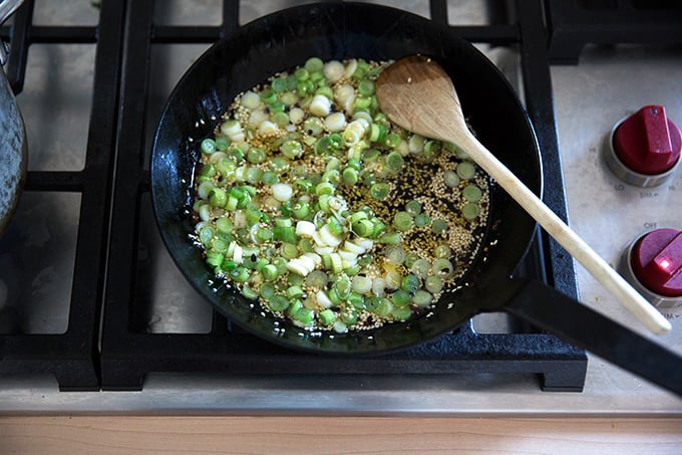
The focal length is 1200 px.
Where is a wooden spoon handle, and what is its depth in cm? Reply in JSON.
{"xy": [566, 236], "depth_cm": 82.4}
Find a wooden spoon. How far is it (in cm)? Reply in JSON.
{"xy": [446, 122], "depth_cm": 92.8}
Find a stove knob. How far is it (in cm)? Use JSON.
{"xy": [644, 147], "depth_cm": 91.7}
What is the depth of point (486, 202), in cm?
94.1
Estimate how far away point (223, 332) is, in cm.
88.2
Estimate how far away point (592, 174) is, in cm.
95.9
